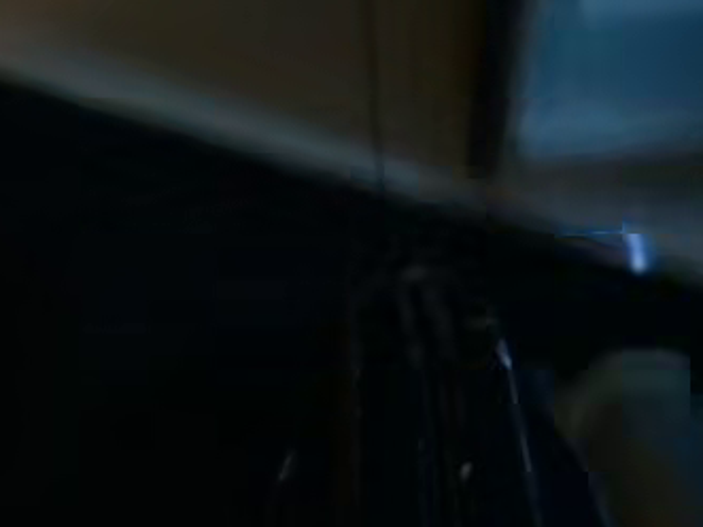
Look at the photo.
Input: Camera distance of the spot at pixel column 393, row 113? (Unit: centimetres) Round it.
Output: 63 centimetres
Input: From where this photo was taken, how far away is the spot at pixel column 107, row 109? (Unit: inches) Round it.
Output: 27 inches
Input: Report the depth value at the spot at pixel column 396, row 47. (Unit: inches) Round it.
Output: 25 inches
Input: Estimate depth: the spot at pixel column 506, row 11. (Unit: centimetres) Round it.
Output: 36 centimetres
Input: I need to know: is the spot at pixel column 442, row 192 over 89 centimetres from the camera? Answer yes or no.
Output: no
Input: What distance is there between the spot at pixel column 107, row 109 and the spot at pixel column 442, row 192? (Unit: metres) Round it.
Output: 0.28 metres
